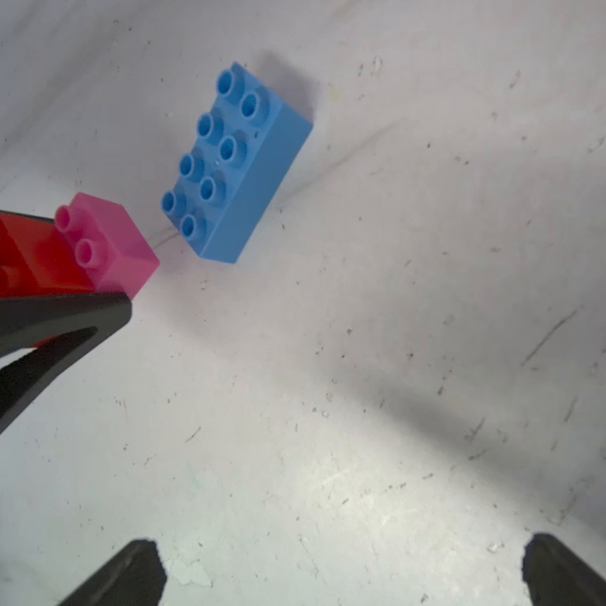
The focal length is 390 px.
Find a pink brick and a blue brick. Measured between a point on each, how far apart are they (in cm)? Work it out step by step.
Pink brick: at (97, 228), depth ~ 13.8 cm
Blue brick: at (252, 133), depth ~ 14.2 cm
Difference in the image plane ~ 6.3 cm
Depth difference = 14.2 - 13.8 = 0.4 cm
Straight-line distance = sqrt(difference in the image plane**2 + depth difference**2) = sqrt(6.3**2 + 0.4**2) = 6.3 cm
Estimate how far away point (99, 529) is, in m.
0.230
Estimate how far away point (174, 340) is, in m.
0.195
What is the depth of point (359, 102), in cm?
14.2
